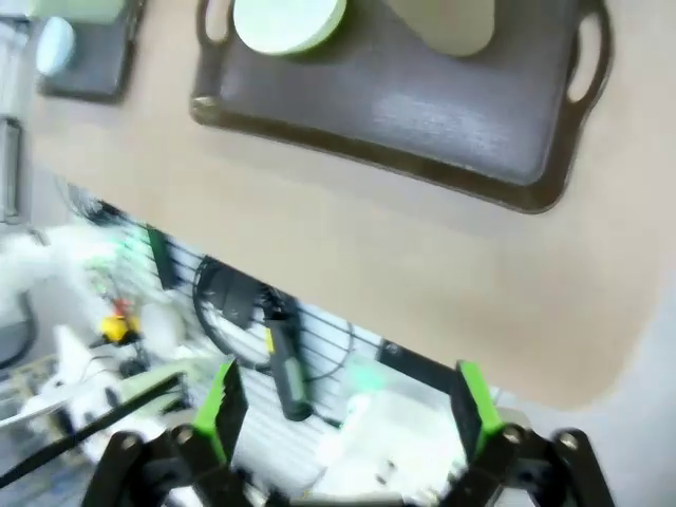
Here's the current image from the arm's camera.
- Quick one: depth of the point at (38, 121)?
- ~636 mm
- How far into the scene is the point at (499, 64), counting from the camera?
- ~271 mm
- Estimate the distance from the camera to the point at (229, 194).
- ~424 mm
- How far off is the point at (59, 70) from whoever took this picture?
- ~537 mm
